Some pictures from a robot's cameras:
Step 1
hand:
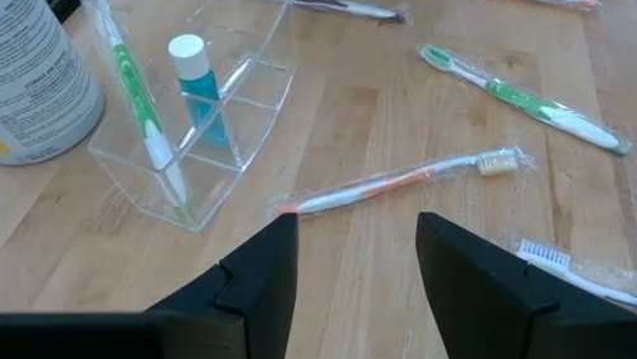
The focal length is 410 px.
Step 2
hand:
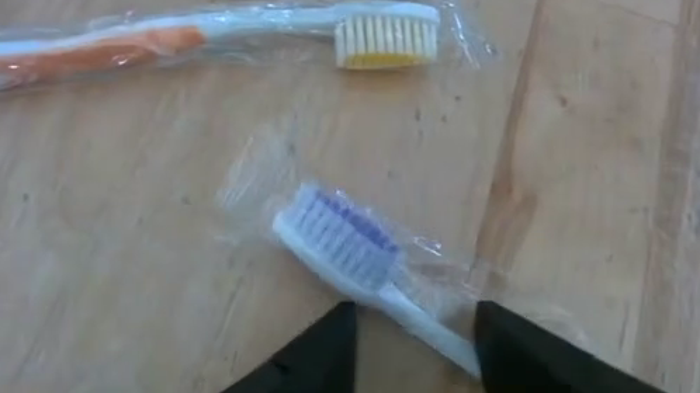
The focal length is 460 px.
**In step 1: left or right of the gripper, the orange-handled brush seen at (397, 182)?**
Confirmed: right.

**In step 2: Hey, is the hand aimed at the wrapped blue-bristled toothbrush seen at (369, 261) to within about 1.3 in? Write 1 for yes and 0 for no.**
1

